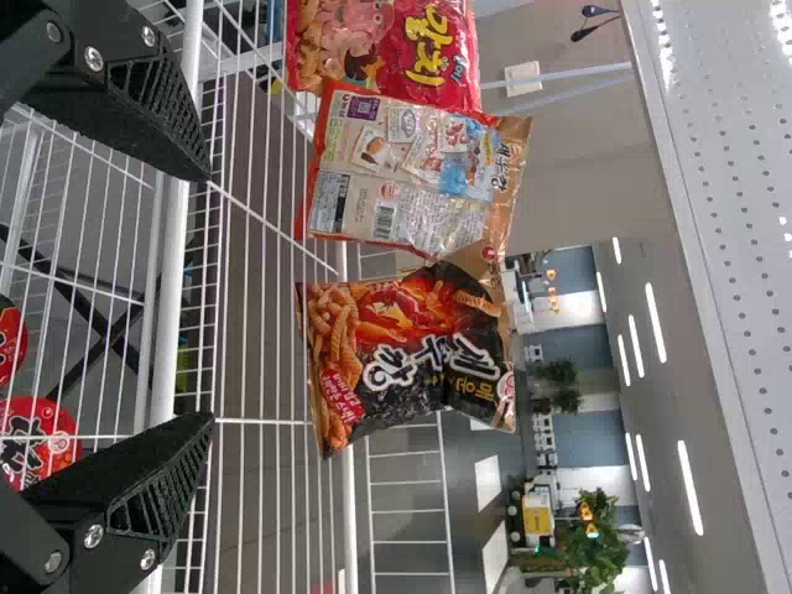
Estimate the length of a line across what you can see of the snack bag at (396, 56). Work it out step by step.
Real span ≈ 20.8 cm
Edge pixels: (286, 56), (477, 56)
Apparent span = 477 - 286 = 191 px
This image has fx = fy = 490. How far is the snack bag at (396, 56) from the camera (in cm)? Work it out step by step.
Depth = focal length · real span / apparent span = 490 · 20.8 / 191 = 53.4 cm
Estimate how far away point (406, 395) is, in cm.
41.5
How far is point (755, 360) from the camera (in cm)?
40.3
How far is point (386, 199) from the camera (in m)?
0.471
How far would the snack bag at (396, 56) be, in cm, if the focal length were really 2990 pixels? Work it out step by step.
Depth = focal length · real span / apparent span = 2990 · 20.8 / 191 = 325.6 cm
